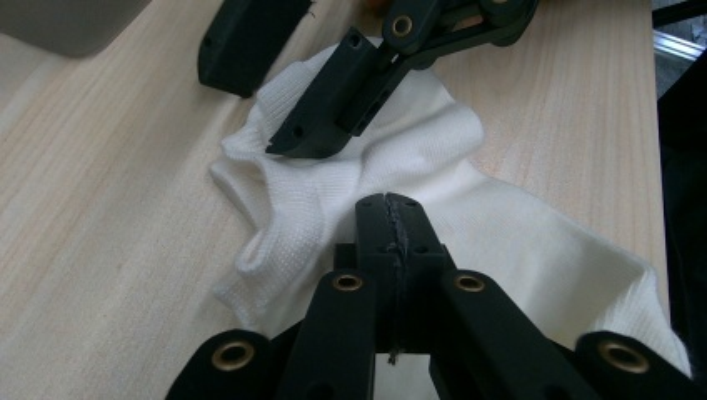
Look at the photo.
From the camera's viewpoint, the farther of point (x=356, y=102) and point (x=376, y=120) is point (x=376, y=120).
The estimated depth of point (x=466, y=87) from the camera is 14.6cm.
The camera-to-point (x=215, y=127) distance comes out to 12.5cm.
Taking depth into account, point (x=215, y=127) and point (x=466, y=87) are 9.7cm apart.
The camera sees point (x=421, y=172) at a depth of 10.8cm.
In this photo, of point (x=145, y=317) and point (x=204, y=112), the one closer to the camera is point (x=145, y=317).
